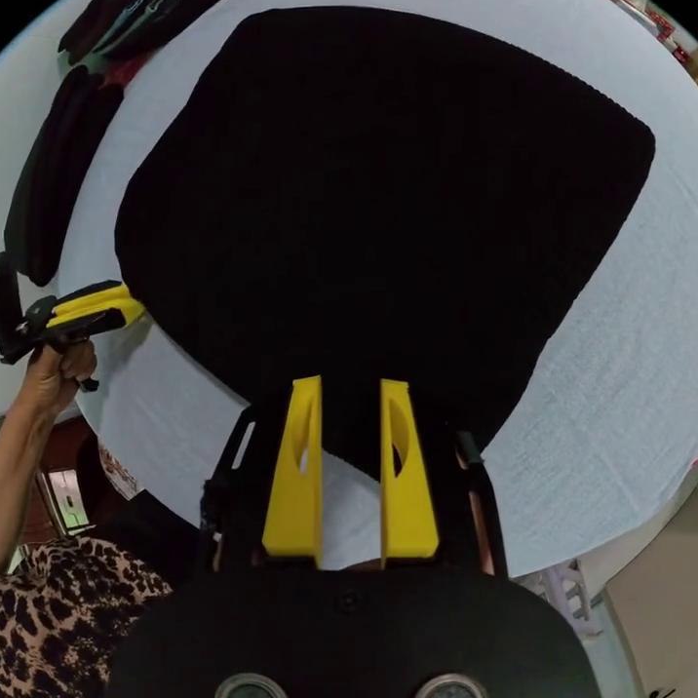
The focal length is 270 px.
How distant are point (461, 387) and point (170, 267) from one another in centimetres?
27.4

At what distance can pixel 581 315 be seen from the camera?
0.521 ft

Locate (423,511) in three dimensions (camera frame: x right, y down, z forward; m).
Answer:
(0.020, 0.042, 0.061)

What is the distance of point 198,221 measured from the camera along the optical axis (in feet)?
0.677

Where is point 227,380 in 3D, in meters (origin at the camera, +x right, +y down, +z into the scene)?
(-0.111, 0.026, 0.234)

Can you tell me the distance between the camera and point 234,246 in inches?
7.98

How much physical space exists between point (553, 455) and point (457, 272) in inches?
6.47

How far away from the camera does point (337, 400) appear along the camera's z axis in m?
0.203

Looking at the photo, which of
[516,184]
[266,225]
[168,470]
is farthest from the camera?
[168,470]

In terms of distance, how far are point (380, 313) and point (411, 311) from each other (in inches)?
0.82

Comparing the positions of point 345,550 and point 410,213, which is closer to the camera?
point 410,213

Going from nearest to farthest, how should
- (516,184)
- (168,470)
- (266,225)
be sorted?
(516,184) → (266,225) → (168,470)

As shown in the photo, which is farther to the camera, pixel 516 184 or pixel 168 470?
pixel 168 470

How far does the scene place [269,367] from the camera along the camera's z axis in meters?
0.214

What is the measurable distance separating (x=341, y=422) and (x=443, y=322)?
0.107 metres

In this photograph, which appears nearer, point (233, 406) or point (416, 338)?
point (416, 338)

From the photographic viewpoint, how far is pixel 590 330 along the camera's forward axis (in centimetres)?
15.7

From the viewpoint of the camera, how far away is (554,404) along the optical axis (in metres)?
0.170

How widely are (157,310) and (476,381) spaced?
0.998 feet

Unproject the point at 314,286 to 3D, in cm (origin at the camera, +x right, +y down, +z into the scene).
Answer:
(-2.5, -4.5, 19.2)

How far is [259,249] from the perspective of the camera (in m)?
0.197

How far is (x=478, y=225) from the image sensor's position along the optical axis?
154 mm

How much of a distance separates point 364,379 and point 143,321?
0.900 ft
